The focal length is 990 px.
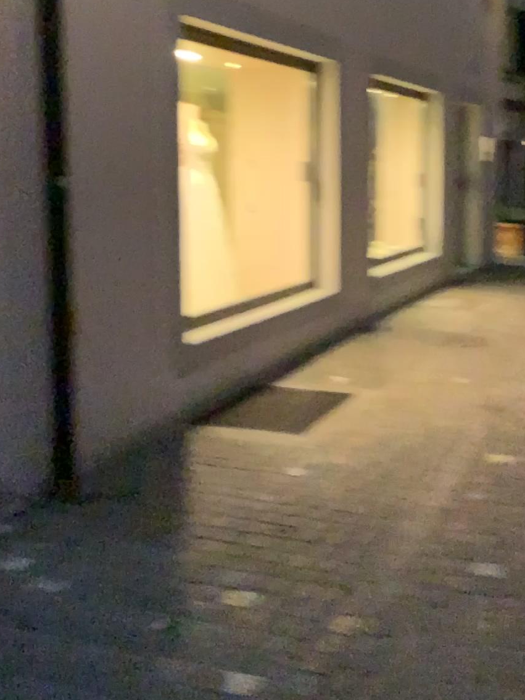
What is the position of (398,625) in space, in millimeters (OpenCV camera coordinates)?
(393, 787, 2918)

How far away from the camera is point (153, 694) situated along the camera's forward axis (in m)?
2.59

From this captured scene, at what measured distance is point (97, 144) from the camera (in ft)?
14.4

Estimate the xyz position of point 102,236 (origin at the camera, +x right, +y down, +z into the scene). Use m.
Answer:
(-0.72, -0.51, 4.47)

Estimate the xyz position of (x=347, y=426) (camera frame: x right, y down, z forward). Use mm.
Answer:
(426, 379, 4976)

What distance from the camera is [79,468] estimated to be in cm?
436

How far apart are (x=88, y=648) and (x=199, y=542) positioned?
796mm

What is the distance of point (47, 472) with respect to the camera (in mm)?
4137

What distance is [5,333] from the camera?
3.91 metres

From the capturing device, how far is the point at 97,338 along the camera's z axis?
4489mm

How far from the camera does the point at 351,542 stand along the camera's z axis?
352 cm

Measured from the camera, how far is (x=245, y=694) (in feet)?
8.53

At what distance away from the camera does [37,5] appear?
394cm
